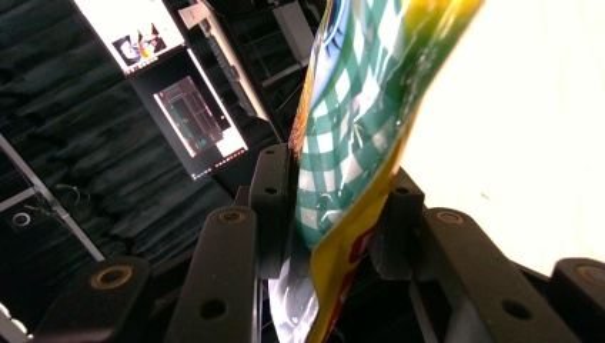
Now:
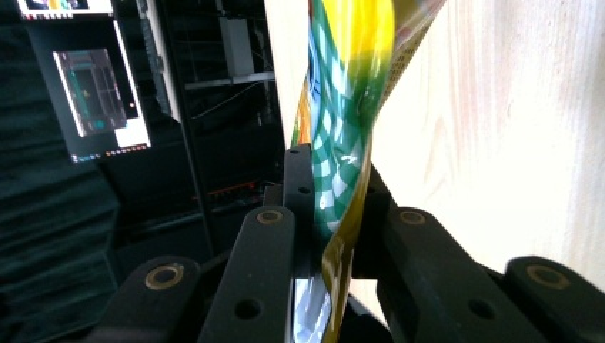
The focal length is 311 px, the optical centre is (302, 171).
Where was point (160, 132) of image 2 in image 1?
[252, 133]
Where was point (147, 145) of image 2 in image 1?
[245, 148]
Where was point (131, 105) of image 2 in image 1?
[222, 117]
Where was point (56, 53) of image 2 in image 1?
[155, 94]
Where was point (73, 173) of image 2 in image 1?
[195, 188]
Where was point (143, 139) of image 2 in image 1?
[240, 144]
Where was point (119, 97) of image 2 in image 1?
[210, 114]
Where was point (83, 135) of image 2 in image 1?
[193, 155]
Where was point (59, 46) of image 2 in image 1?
[155, 87]
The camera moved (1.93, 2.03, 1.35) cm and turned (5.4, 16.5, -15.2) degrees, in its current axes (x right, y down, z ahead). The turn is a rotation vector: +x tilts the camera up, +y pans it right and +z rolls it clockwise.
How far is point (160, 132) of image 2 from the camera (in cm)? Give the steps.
In image 1: (252, 133)
Lens distortion: small
With the camera's turn undone = (252, 133) rotated by (-5.4, -16.5, 15.2) degrees = (164, 135)
Parallax in x = 164 - 160 = 4 px, too small to triangulate
Estimated depth ≈ 186.0 cm
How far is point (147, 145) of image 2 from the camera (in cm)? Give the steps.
In image 1: (245, 148)
Lens distortion: small
With the camera's turn undone = (245, 148) rotated by (-5.4, -16.5, 15.2) degrees = (151, 148)
Parallax in x = 151 - 147 = 4 px, too small to triangulate
Estimated depth ≈ 174.2 cm
